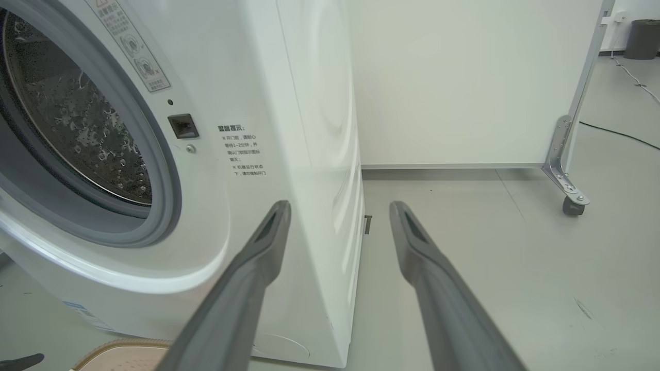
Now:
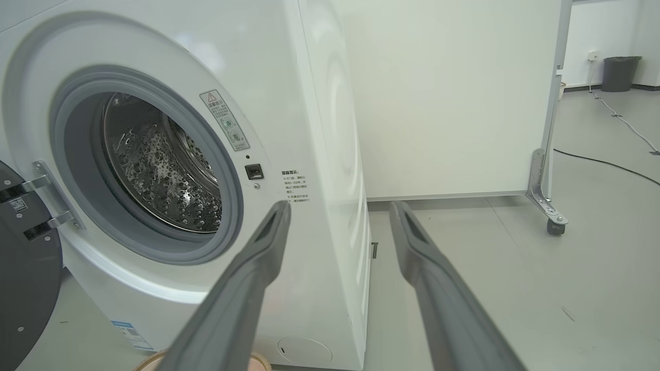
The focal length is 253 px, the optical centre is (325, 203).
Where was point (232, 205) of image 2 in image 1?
[163, 176]
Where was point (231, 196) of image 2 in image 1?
[158, 162]
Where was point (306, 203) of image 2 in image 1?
[261, 177]
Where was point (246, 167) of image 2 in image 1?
[171, 118]
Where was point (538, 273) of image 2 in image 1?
[550, 260]
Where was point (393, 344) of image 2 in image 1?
[382, 335]
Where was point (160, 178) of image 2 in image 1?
[110, 135]
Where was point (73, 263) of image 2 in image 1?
[0, 239]
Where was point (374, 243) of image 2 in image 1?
[368, 216]
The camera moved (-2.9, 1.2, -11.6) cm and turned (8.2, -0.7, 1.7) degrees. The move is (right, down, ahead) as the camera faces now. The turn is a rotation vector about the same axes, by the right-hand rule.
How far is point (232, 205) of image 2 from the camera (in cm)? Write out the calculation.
In image 1: (163, 176)
Lens distortion: small
Corrected for the turn = (163, 176) rotated by (-8.2, 0.7, -1.7) degrees = (168, 217)
Disparity in x = 168 − 232 = -64 px
Pixels from centre = 168 − 325 = -157 px
Depth = (focal length × move right − pixels from centre × move ahead) ÷ disparity = (253 × (-2.9) − (-157) × (-11.6)) ÷ (-64) = (-733.7 − 1821.2) ÷ (-64) = -2554.9 ÷ (-64) = 39.9 cm
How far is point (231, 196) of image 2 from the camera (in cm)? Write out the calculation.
In image 1: (158, 162)
Lens distortion: small
Corrected for the turn = (158, 162) rotated by (-8.2, 0.7, -1.7) degrees = (164, 204)
Disparity in x = 164 − 231 = -67 px
Pixels from centre = 164 − 325 = -161 px
Depth = (focal length × move right − pixels from centre × move ahead) ÷ disparity = (253 × (-2.9) − (-161) × (-11.6)) ÷ (-67) = (-733.7 − 1867.6) ÷ (-67) = -2601.3 ÷ (-67) = 38.8 cm
